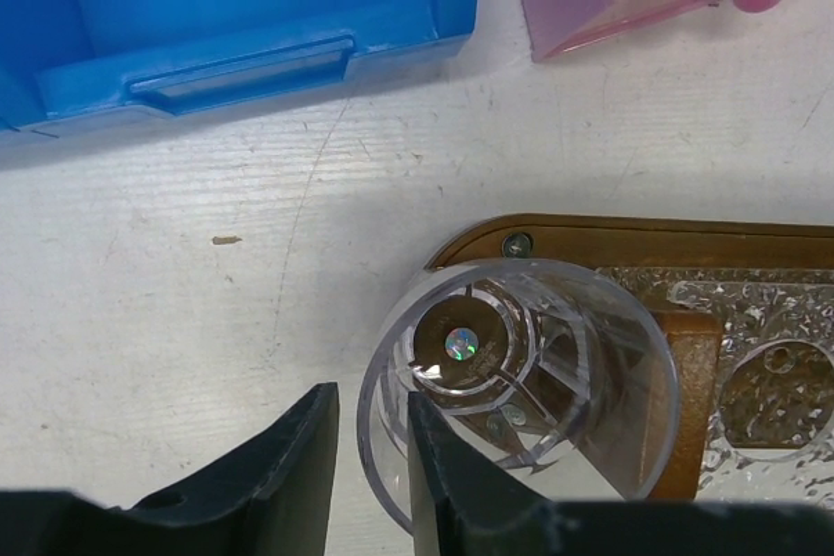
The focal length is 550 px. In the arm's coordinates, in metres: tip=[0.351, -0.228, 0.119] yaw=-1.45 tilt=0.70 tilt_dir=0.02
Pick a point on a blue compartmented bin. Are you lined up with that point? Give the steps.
Blue compartmented bin: pixel (42, 69)
Where the gripper would land if it went straight down: (370, 400)
Error right in the picture ≈ -0.103 m
Error up in the picture ≈ 0.096 m
Picture right, in the arm's axes = (cos(yaw), sin(yaw)) = (cos(-1.45), sin(-1.45)) = (0.121, -0.993)
Picture up, in the arm's axes = (-sin(yaw), cos(yaw)) = (0.993, 0.121)
Move = error right × picture right + error up × picture up = -0.103 × (0.121, -0.993) + 0.096 × (0.993, 0.121) = (0.083, 0.114) m
Goal = tip + move = (0.351, -0.228) + (0.083, 0.114) = (0.434, -0.114) m
Length of the move = √(0.083² + 0.114²) = 0.141 m
Lined up (within 0.02 m)? 0.141 ≥ 0.02, so no
